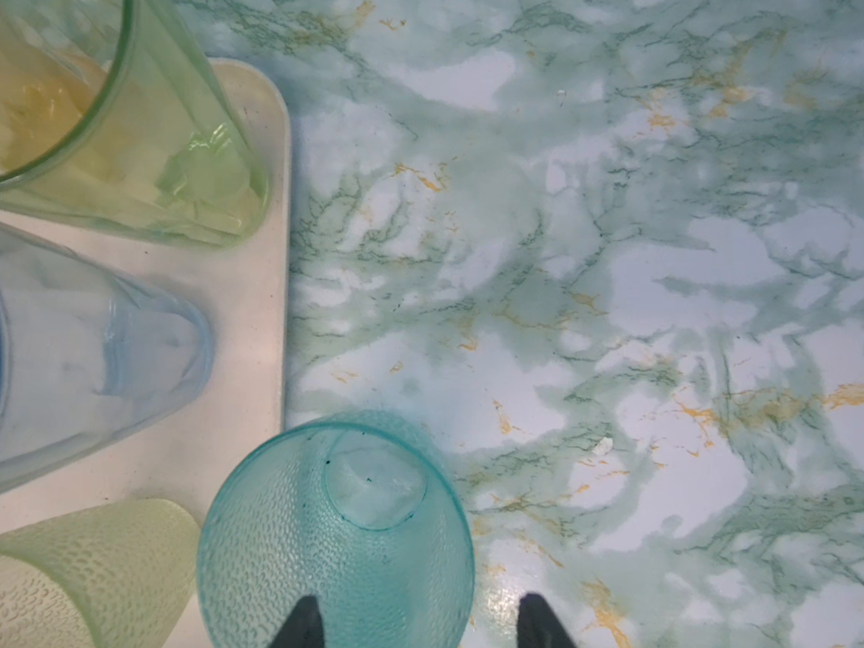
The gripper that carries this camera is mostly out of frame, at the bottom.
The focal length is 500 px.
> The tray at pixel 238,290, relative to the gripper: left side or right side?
left
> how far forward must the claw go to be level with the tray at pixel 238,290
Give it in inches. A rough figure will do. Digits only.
7
